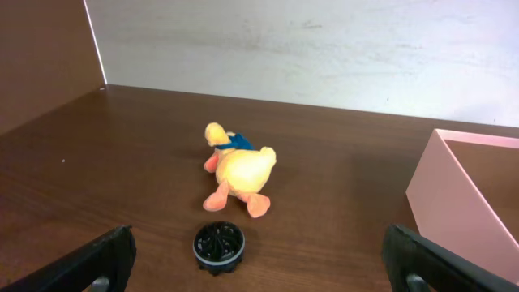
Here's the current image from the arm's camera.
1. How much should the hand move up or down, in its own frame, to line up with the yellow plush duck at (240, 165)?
Down: 90 millimetres
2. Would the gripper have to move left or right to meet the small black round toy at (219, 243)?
Left
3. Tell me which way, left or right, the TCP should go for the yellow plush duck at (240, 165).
Left
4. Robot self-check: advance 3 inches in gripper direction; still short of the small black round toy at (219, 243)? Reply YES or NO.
YES
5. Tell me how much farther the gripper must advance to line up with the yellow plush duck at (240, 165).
209 millimetres
